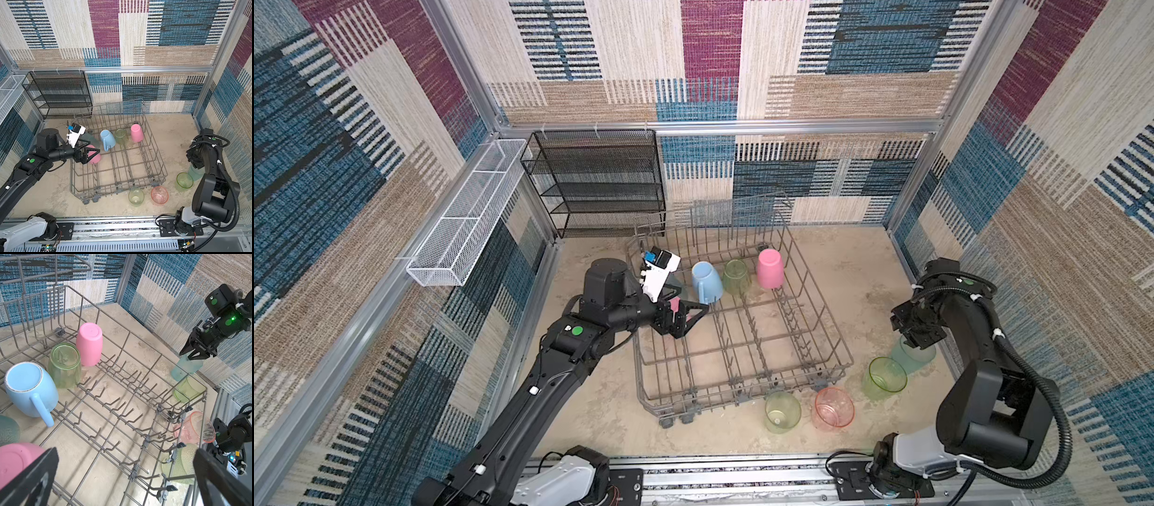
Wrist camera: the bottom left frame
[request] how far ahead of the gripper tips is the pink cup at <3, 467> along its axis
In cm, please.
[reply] The pink cup at <3, 467> is 4.9 centimetres ahead.
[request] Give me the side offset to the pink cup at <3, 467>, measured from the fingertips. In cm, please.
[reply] 14.9 centimetres to the left, roughly.
